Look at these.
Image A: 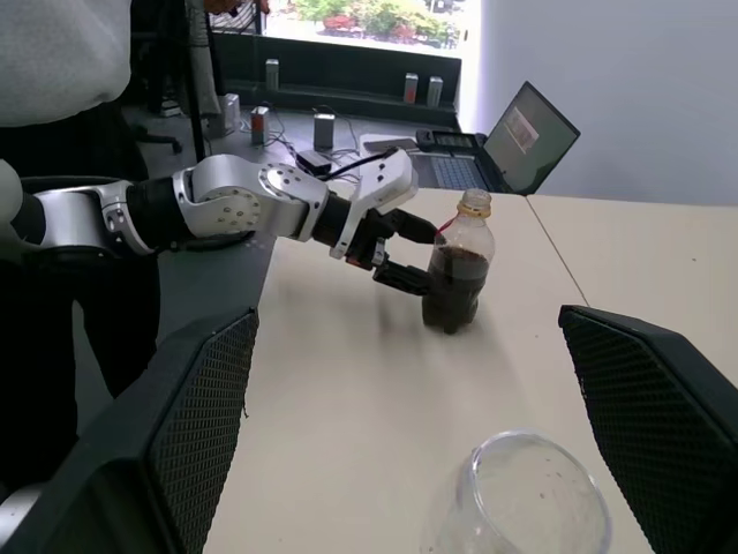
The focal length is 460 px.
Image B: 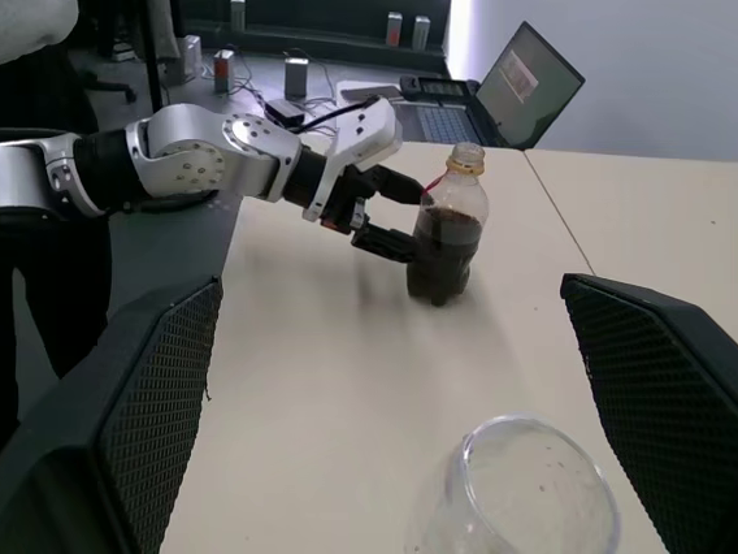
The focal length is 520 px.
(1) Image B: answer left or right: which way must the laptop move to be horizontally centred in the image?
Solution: left
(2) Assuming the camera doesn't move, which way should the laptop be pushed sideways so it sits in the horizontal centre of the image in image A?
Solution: left
